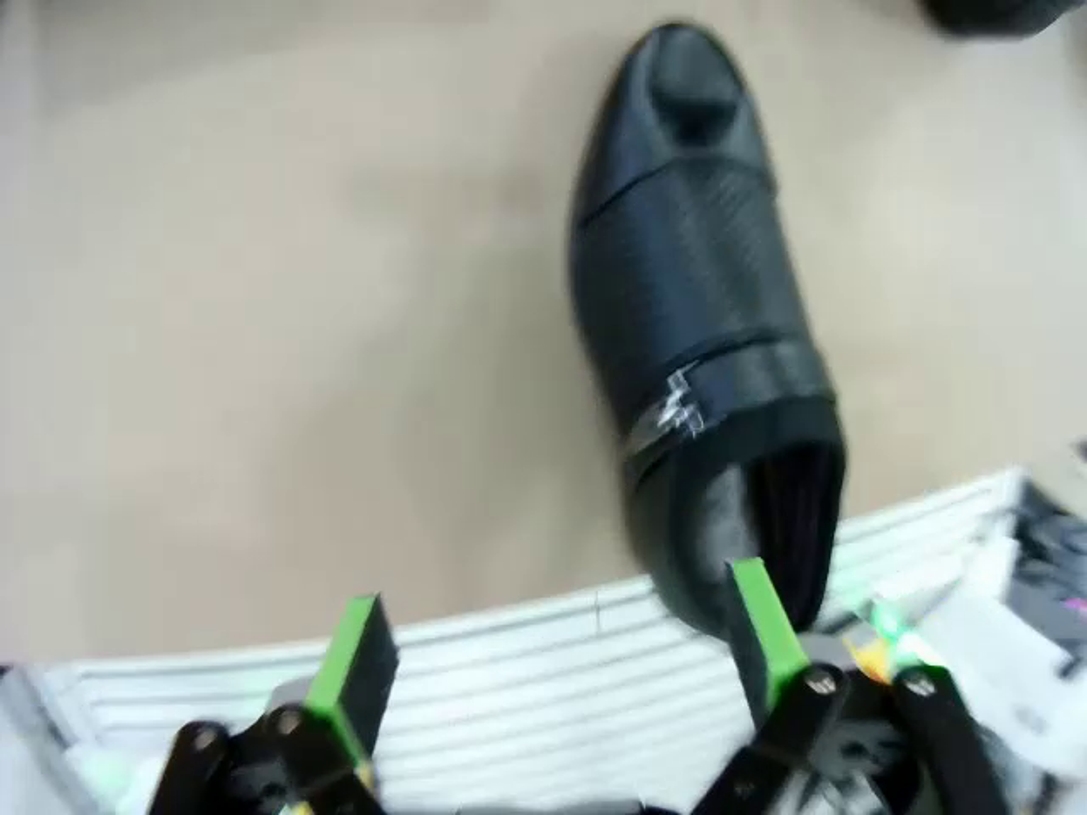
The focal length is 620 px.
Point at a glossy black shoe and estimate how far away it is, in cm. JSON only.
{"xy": [688, 309], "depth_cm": 21.3}
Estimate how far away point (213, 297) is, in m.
0.23
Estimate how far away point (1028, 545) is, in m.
1.46
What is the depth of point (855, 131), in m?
0.27
